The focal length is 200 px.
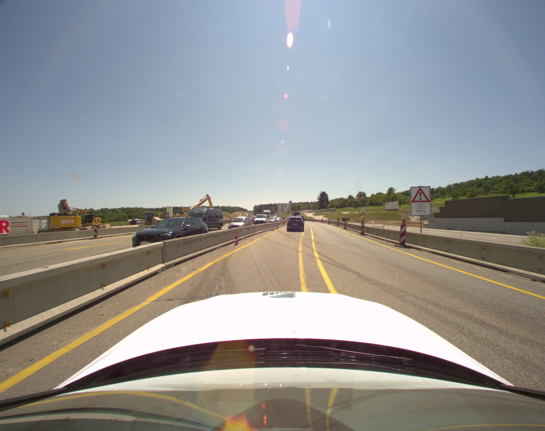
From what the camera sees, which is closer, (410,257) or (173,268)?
(173,268)

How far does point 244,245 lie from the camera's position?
10.8 m

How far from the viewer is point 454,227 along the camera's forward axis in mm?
33884

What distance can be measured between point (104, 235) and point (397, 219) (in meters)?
76.9

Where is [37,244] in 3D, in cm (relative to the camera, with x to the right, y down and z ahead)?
(-1656, 203, 1414)

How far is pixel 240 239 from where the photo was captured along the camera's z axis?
43.7ft

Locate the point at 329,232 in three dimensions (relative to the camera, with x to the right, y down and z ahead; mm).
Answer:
(5490, 1823, 21163)

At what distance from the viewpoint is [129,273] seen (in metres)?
4.59

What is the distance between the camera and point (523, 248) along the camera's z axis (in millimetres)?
5341

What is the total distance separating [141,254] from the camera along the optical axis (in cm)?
497

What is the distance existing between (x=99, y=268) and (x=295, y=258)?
5.33 m

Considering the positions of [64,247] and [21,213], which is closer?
[64,247]

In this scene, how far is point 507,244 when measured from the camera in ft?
18.8

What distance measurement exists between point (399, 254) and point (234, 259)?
21.7 ft

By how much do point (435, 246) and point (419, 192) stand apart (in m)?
6.60

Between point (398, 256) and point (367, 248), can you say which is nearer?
point (398, 256)

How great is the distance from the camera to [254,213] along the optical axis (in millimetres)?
78078

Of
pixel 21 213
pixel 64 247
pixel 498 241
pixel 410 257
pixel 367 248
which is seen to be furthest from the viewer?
pixel 21 213

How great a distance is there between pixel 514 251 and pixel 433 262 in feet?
6.03

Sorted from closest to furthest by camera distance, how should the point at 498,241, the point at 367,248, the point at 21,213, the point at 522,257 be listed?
1. the point at 522,257
2. the point at 498,241
3. the point at 367,248
4. the point at 21,213

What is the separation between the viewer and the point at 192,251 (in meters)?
7.52

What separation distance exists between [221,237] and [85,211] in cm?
4257

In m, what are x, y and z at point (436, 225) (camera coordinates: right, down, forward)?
(29.01, 2.06, 36.89)
